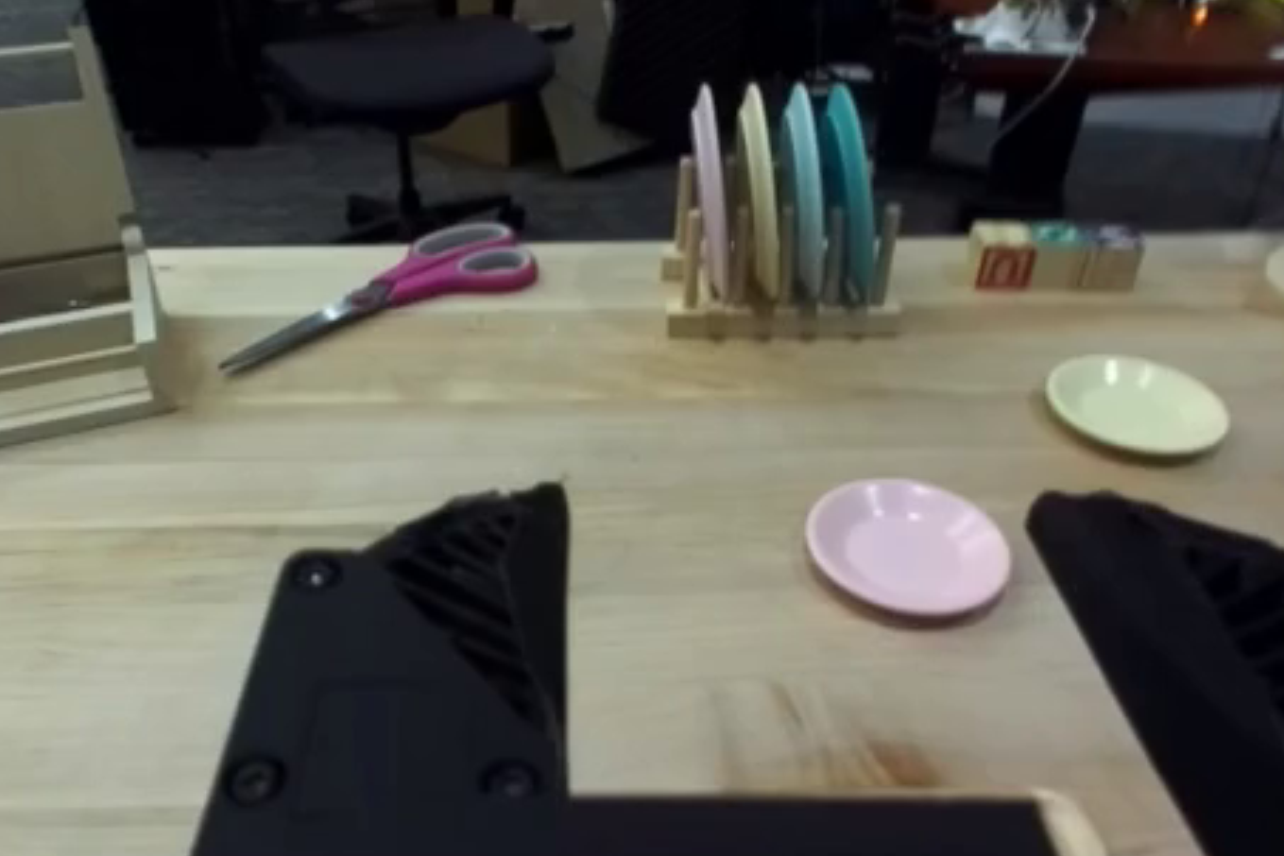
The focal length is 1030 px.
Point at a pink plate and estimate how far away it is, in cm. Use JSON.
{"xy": [902, 542], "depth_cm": 42.7}
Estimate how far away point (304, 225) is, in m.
2.568
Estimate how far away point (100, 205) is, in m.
0.579
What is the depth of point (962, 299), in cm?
60.1
